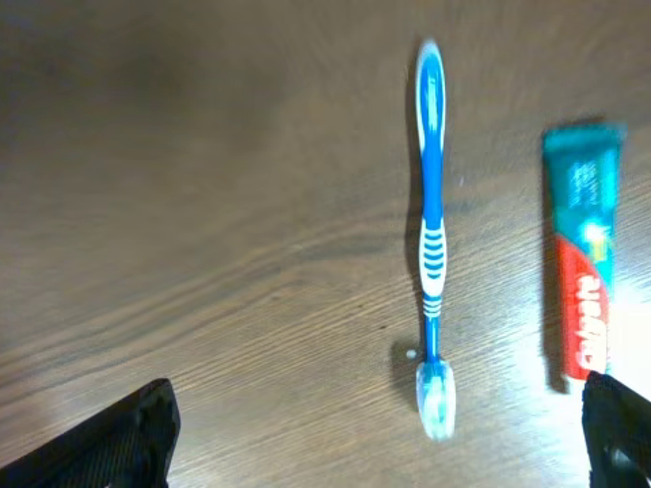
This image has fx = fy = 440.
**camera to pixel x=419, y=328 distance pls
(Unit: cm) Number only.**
23.3

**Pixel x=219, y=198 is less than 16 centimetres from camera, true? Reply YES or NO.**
NO

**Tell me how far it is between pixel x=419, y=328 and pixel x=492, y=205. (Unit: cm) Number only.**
7.5

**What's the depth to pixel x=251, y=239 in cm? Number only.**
23.2

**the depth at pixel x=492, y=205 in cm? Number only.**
21.9

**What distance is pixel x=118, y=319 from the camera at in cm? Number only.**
24.6

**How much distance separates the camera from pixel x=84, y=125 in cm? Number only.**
23.0

